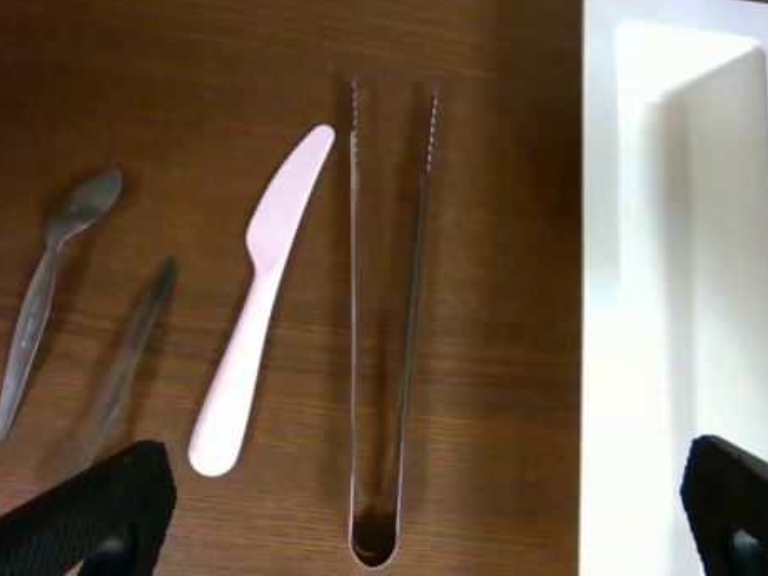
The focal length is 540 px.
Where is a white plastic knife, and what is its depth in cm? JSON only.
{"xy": [281, 209], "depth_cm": 26.3}
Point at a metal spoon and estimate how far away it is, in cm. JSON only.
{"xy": [87, 201], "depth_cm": 25.5}
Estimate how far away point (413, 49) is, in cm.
28.9
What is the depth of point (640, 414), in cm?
26.8
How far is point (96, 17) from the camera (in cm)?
27.3
